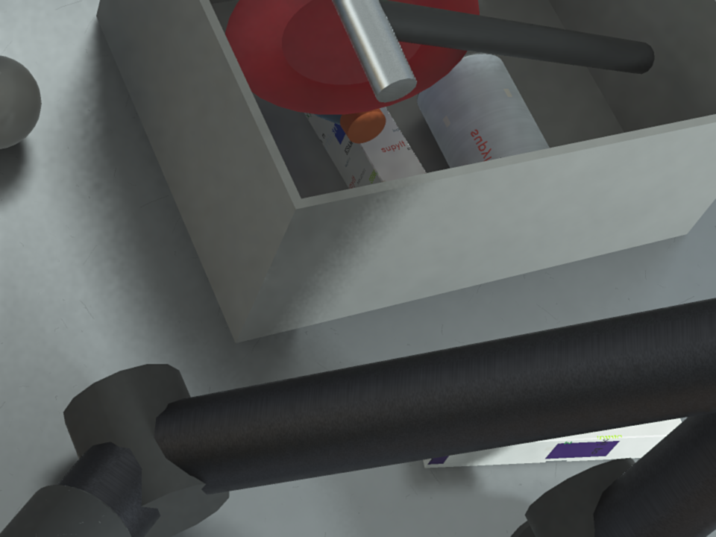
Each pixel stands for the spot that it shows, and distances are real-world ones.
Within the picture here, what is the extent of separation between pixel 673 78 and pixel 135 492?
570 mm

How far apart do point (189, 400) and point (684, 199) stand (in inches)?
18.03

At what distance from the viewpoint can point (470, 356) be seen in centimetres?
94.0

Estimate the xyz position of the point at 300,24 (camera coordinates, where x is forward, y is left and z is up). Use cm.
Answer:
(119.9, 4.1, 17.5)

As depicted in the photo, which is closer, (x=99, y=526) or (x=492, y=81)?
(x=99, y=526)

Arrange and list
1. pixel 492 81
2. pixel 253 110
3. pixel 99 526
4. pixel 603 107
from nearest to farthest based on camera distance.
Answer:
1. pixel 99 526
2. pixel 253 110
3. pixel 492 81
4. pixel 603 107

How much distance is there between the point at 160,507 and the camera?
1.010 meters

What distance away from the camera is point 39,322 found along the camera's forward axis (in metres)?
1.137

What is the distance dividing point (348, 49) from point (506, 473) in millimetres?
319

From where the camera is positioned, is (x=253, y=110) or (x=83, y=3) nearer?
(x=253, y=110)

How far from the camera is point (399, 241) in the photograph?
1.137 meters

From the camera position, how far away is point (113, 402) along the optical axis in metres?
1.022

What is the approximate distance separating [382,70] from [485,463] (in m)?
0.311

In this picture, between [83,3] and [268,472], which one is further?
[83,3]

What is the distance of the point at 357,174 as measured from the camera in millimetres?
1252

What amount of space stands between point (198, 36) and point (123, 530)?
0.343 m

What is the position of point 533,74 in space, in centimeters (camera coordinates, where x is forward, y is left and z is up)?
(138.9, -14.6, 16.1)

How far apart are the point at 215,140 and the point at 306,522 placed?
0.263 meters

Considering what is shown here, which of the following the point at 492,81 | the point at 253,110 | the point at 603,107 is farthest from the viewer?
the point at 603,107

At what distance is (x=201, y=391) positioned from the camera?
45.06 inches

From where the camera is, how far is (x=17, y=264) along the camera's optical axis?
1.157 metres

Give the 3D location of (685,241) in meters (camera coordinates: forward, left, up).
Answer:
(1.342, -0.263, 0.022)

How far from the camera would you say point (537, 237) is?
48.36 inches
